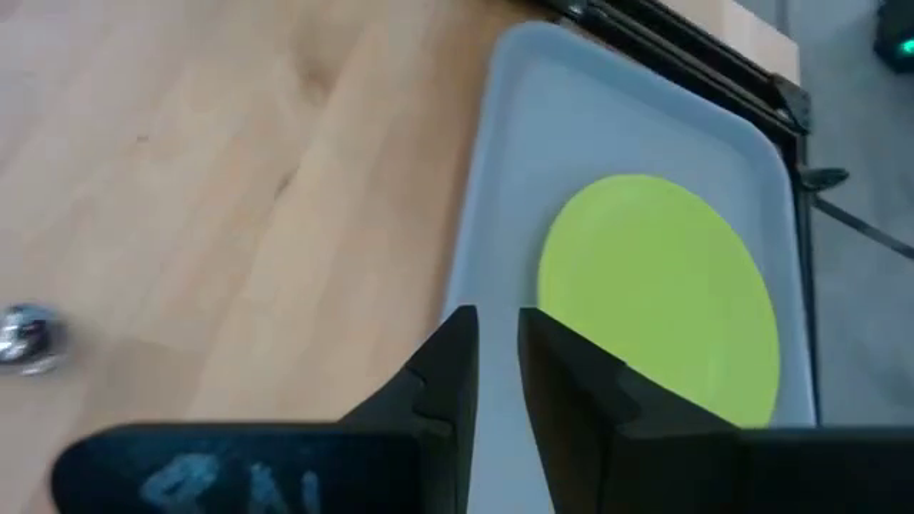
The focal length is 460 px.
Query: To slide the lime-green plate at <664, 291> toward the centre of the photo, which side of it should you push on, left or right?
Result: Right
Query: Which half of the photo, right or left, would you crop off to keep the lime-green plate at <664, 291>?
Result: Left
